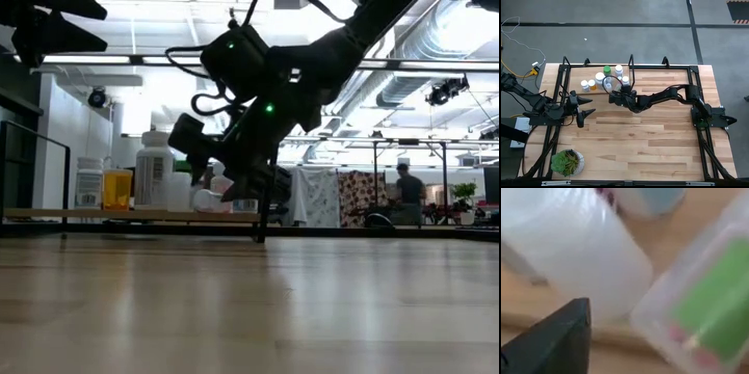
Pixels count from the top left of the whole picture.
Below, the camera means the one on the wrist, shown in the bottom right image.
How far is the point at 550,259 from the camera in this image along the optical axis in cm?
12.9

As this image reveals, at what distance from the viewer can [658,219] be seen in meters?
0.171

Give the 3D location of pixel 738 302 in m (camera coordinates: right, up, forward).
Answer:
(0.031, -0.006, 0.110)

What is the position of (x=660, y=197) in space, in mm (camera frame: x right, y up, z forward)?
(15, 35, 165)

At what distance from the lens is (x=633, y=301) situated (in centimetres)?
15.2

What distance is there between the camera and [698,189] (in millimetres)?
169

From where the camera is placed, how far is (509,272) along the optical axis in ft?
0.654

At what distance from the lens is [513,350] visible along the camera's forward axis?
76mm

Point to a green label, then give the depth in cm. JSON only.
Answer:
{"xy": [733, 300], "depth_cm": 11.0}

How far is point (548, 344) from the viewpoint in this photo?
3.08 inches

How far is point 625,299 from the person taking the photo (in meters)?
0.149

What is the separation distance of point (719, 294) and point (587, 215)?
4.5 centimetres
